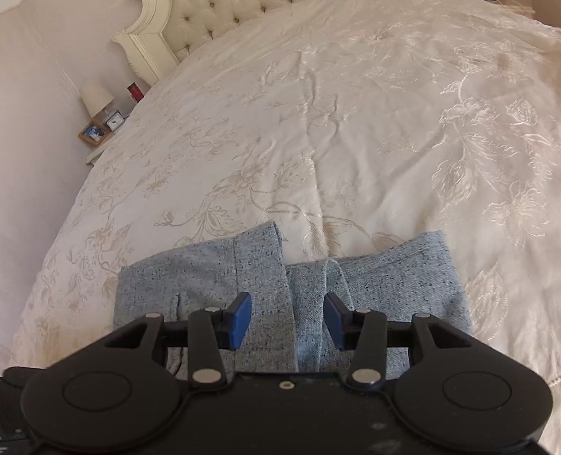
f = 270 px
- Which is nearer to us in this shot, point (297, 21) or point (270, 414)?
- Point (270, 414)
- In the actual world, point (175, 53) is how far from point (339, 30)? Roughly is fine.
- 1149 millimeters
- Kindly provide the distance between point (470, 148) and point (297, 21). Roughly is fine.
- 1051 millimeters
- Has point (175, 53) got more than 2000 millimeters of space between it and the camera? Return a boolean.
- False
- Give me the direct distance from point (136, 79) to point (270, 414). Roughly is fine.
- 2017 millimeters
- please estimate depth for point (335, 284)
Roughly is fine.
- 219 millimeters
